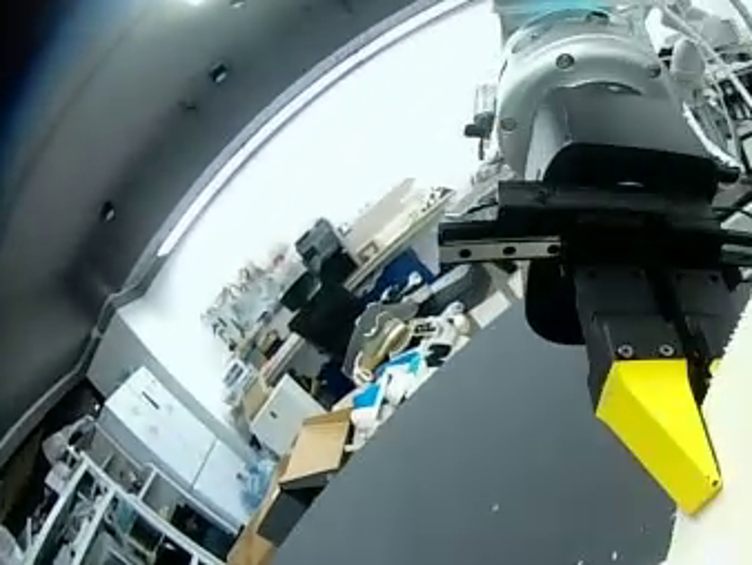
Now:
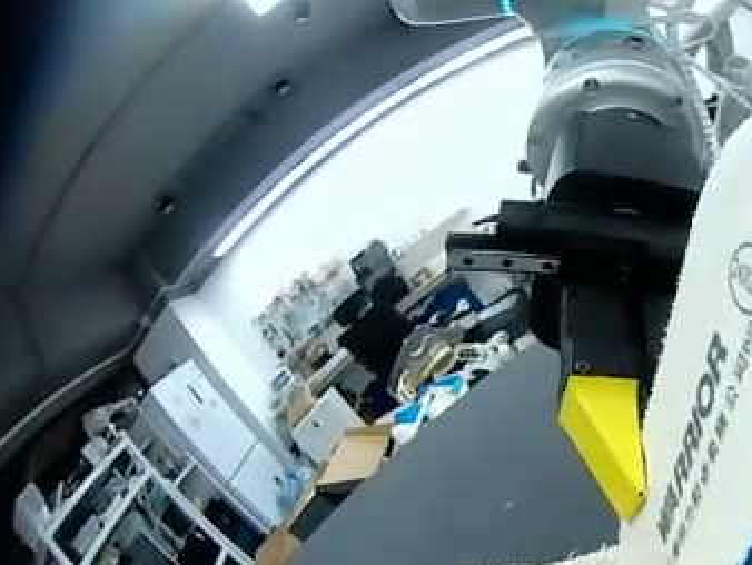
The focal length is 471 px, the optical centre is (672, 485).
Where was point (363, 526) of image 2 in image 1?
[341, 527]
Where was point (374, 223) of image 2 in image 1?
[318, 202]
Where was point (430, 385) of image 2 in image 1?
[386, 365]
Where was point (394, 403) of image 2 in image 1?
[351, 386]
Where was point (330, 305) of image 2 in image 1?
[278, 291]
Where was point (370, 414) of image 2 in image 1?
[327, 398]
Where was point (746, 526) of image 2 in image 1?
moved
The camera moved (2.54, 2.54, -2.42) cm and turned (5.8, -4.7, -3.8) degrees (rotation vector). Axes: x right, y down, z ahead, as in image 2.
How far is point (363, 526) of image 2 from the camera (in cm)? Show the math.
In image 1: (341, 527)
Lens distortion: too large to triangulate
Depth by eye: about 47.1 cm
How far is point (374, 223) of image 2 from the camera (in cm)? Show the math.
In image 1: (318, 202)
Lens distortion: too large to triangulate
Depth by eye: about 324.7 cm
